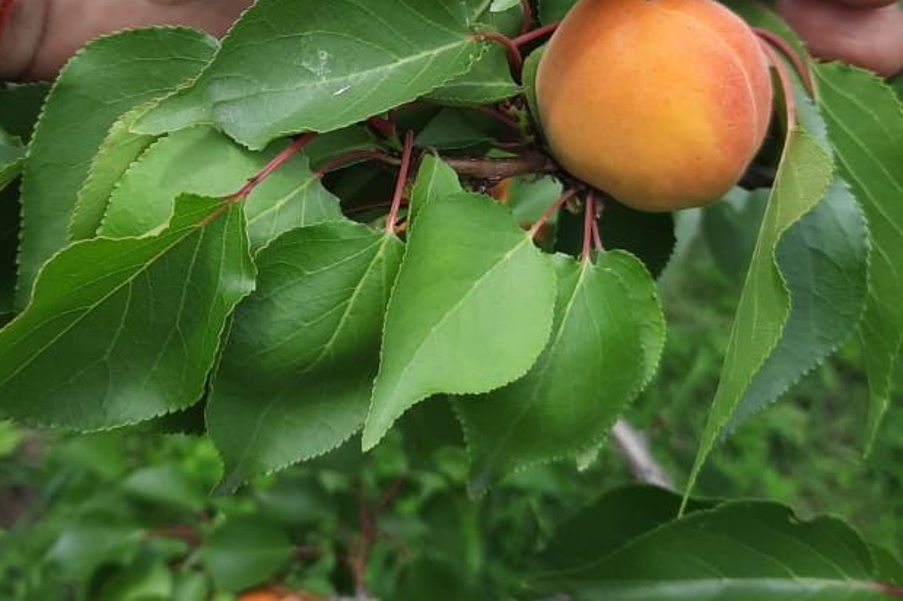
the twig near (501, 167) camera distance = 30.1 cm.
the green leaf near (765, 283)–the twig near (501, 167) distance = 5.5 cm.
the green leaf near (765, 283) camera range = 26.7 cm.
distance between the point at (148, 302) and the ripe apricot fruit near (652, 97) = 9.1 cm.
